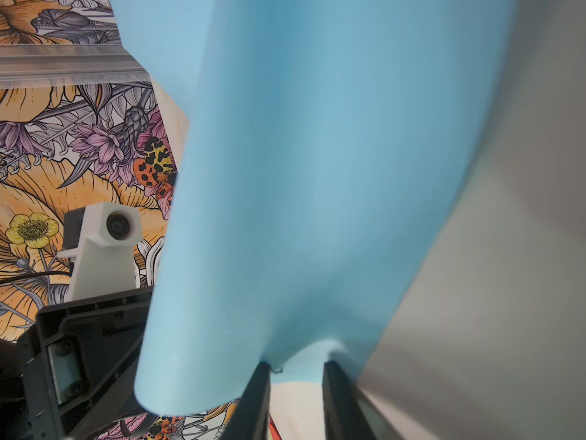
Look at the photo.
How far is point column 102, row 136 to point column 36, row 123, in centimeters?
Approximately 8.7 cm.

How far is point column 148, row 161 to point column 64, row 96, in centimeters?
Approximately 15.1 cm.

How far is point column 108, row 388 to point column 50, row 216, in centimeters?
Approximately 46.9 cm.

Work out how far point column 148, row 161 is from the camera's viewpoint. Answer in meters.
Roughly 0.511 m from the viewpoint.

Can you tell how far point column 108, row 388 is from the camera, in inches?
5.6 in, roughly.

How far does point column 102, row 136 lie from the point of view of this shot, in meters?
Maybe 0.471 m.

